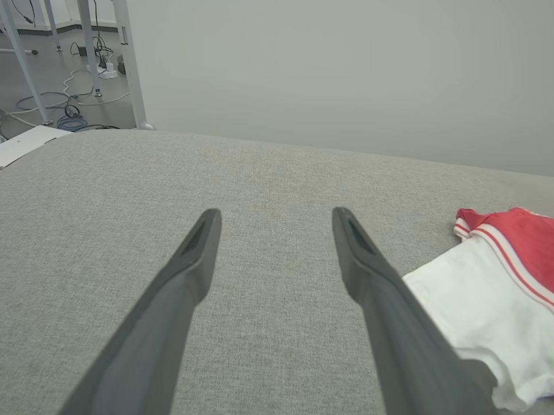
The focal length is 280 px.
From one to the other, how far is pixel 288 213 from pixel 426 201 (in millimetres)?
170

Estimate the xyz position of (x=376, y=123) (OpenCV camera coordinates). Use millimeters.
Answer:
(219, -187, 623)

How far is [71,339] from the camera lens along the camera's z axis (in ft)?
0.590

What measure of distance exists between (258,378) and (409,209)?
237 millimetres

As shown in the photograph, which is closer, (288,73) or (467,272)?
(467,272)

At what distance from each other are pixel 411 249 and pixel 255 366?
17.7cm

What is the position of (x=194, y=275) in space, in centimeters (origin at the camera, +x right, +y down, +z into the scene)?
(-2.3, 1.9, 7.8)

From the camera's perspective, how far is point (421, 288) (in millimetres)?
235

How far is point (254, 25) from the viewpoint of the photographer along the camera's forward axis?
1.691 feet

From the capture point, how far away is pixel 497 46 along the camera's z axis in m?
0.512

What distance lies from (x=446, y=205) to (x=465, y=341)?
17.6 cm

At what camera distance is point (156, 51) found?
0.561 metres

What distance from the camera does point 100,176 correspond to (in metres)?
0.313

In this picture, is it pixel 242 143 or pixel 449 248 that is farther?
pixel 242 143

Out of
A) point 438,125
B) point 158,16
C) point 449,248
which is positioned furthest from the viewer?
point 438,125

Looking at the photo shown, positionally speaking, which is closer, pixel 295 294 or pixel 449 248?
pixel 295 294

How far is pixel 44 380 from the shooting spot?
0.530 ft

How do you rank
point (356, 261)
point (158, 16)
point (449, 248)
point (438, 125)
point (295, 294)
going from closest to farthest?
point (356, 261), point (295, 294), point (449, 248), point (158, 16), point (438, 125)

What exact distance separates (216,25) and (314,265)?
0.509 meters

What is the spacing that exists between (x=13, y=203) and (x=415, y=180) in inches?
18.43

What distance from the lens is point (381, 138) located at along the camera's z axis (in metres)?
0.645

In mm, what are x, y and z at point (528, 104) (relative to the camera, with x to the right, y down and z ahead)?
(520, -213, 577)

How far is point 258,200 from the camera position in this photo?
0.987 feet
